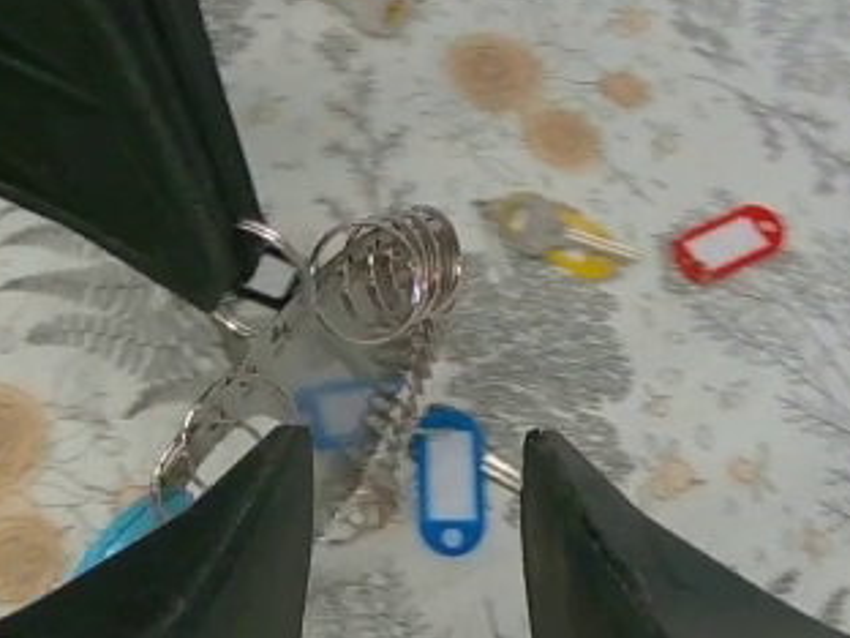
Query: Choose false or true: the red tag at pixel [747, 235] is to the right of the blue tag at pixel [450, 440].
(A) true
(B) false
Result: (A) true
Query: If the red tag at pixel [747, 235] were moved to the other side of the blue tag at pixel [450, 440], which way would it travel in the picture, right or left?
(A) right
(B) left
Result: (B) left
